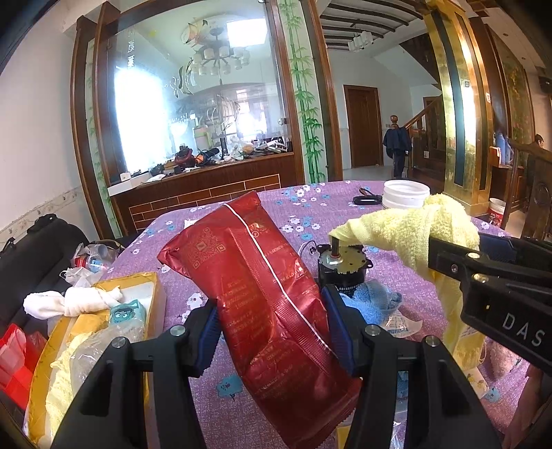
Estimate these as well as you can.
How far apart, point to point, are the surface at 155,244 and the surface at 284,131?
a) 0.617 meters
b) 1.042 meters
b)
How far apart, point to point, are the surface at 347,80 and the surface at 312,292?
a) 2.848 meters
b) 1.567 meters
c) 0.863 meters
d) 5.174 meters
d)
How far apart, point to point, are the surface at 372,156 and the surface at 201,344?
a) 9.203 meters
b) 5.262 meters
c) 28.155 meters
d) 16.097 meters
b)
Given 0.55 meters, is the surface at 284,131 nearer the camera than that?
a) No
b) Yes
a)
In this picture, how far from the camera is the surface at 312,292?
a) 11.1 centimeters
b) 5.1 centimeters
a)
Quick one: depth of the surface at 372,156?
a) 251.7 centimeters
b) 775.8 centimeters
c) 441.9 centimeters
c)
